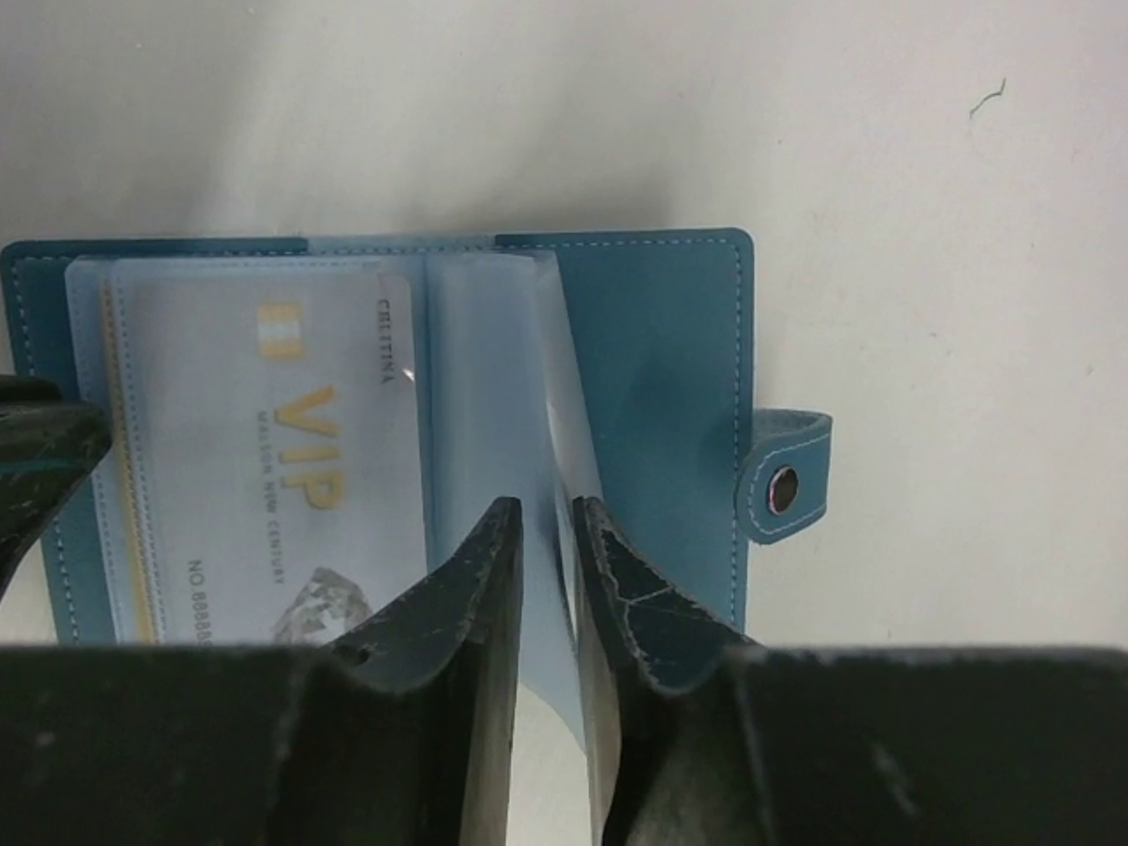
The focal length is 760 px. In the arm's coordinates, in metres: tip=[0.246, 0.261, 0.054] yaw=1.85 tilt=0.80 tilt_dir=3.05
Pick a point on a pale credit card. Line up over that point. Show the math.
Pale credit card: pixel (263, 483)
Spot straight below the gripper: (537, 506)
Offset right in the image ≈ -0.052 m
Offset up in the image ≈ 0.003 m
Image right, in the arm's axes = (cos(yaw), sin(yaw)) = (cos(1.85), sin(1.85)) = (-0.276, 0.961)
Image up, in the arm's axes = (-sin(yaw), cos(yaw)) = (-0.961, -0.276)
Move = offset right × image right + offset up × image up = -0.052 × (-0.276, 0.961) + 0.003 × (-0.961, -0.276) = (0.011, -0.051) m
New position = tip + move = (0.246, 0.261) + (0.011, -0.051) = (0.257, 0.210) m
Length of the move = √(0.011² + (-0.051)²) = 0.052 m
Lined up before moving (within 0.02 m)? 0.052 ≥ 0.02, so no
